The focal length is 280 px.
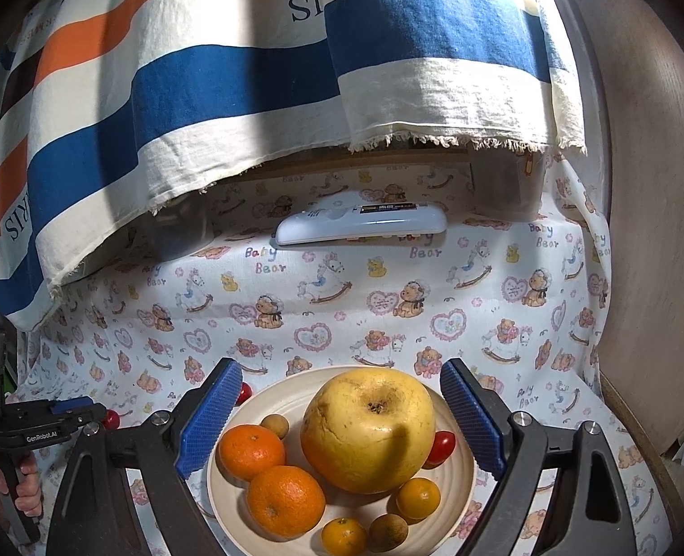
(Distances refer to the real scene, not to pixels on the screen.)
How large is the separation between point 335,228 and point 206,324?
0.167 meters

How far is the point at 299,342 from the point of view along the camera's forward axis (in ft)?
0.865

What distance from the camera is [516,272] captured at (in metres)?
0.225

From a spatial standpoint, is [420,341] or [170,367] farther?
[170,367]

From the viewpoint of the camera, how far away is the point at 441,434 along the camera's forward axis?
167 millimetres

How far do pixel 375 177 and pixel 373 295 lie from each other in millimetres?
163

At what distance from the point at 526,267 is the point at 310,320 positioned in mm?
215

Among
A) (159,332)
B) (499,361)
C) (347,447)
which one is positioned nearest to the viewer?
(347,447)

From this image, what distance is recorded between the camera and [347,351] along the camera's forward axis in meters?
0.265

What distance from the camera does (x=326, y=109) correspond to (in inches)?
8.80

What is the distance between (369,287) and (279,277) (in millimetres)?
78

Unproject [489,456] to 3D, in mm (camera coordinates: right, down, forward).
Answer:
(44, 53, 61)

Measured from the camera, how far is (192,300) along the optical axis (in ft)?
0.808

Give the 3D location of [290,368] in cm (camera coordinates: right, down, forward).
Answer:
(-5.3, 9.4, 27.2)

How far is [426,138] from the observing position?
0.455 feet

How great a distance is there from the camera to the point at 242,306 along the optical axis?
0.248m

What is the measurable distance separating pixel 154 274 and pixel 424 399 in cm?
27.3

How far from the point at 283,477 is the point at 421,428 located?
0.086m

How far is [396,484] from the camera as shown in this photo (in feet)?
0.430

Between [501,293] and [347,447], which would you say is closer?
[347,447]

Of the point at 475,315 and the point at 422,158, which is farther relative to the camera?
the point at 422,158

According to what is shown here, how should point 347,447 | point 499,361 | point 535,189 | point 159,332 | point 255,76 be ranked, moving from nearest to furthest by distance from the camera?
point 347,447, point 255,76, point 535,189, point 499,361, point 159,332

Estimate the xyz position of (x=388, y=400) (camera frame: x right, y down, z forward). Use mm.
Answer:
(28, 73, 152)
